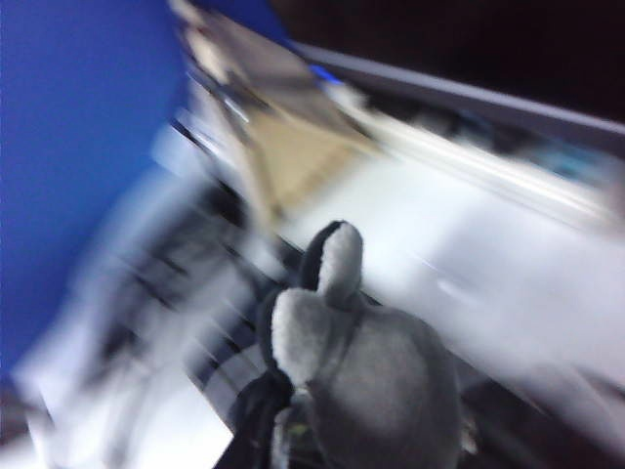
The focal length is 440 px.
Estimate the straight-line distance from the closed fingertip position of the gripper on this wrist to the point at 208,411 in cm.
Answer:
28.4

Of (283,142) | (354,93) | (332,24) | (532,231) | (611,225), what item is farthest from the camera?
(354,93)

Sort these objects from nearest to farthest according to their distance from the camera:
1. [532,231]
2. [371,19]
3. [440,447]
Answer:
[440,447] → [371,19] → [532,231]

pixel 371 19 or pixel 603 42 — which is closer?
pixel 603 42

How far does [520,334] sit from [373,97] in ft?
0.669

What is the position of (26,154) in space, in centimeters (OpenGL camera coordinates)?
(-26.5, 7.1, -40.6)

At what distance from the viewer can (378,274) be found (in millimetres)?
334

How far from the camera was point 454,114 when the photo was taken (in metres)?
0.311

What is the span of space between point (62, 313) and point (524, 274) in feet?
1.511

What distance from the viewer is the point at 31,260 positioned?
0.444m

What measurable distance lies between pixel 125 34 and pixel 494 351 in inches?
16.25

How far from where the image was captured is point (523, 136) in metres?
0.273

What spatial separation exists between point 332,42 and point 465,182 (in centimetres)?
15.8

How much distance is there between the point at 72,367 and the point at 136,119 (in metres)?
0.245

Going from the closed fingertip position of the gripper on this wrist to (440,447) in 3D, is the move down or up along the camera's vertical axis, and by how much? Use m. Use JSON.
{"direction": "down", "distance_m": 0.019}

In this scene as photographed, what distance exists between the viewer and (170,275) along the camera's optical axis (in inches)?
17.53

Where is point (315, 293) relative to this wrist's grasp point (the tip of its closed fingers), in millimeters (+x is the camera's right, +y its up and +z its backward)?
(8, 21, -19)

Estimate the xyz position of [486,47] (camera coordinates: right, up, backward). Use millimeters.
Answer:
(58, 64, -155)

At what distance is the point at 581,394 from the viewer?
0.766ft

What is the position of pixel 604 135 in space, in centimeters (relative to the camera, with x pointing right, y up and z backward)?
(9.7, 3.3, -15.1)

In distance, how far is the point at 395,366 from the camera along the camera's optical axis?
0.115 meters

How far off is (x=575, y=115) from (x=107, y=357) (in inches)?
17.25

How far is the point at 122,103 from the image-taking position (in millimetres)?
441

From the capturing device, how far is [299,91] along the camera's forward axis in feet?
1.161

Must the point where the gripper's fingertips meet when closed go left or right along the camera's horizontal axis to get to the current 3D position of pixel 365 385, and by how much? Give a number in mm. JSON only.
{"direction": "right", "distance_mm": 21}

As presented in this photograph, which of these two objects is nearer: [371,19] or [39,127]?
[371,19]
